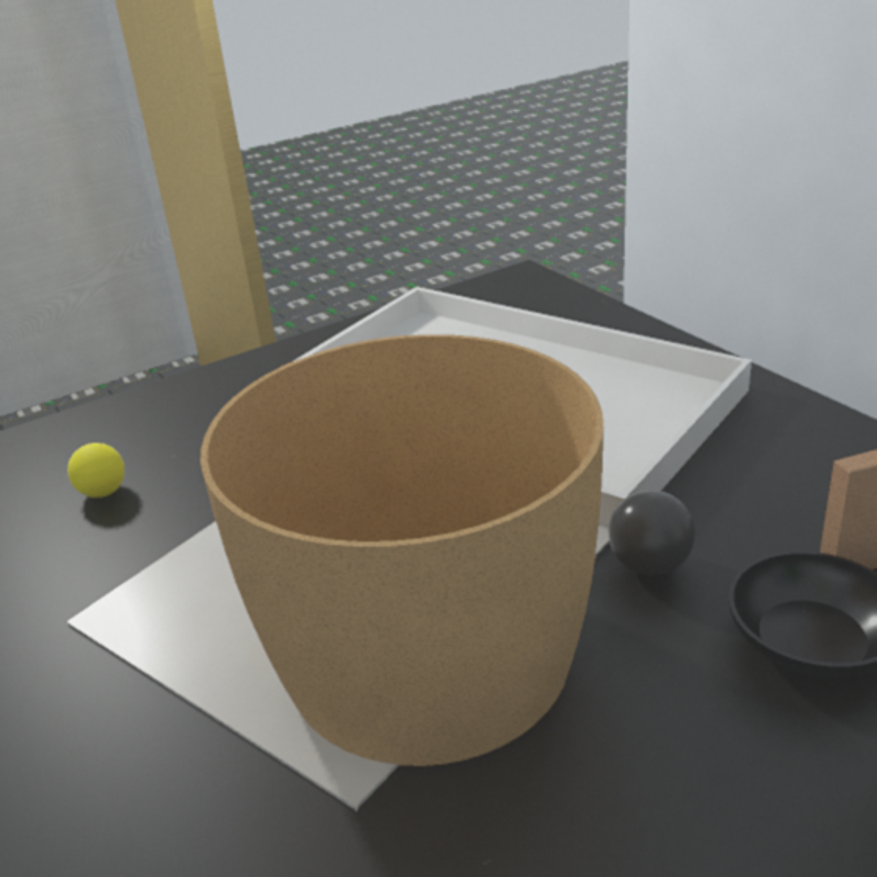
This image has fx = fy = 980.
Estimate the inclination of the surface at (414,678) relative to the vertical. Approximately 6°
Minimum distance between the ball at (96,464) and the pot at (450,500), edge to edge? Approximately 202 millimeters
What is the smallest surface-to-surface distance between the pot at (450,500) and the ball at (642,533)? Approximately 40 millimeters
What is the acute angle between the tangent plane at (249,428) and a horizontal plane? Approximately 89°
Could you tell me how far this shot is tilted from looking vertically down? Approximately 58°
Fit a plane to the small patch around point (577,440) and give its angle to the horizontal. Approximately 88°
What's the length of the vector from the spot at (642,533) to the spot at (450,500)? Approximately 118 millimeters
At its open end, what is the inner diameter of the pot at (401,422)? Approximately 188 millimeters
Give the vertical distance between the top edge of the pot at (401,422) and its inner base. Approximately 145 millimeters
